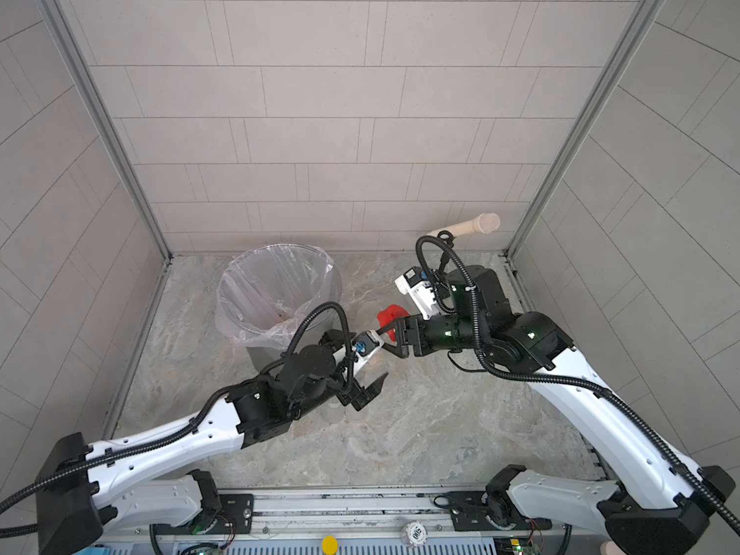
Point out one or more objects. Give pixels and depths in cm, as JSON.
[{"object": "clear plastic bin liner", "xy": [260, 290], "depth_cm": 88.9}]
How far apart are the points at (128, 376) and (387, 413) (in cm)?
68.2
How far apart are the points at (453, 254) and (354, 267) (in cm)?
70.0
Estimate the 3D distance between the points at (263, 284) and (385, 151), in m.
0.49
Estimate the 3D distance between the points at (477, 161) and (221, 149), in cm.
70.7
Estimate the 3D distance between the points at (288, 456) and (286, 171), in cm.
74.3
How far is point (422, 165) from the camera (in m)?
1.02
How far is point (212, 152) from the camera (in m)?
0.99
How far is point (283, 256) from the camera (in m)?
0.87
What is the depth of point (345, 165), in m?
1.02
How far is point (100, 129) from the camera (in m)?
0.89
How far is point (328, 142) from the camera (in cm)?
96.6
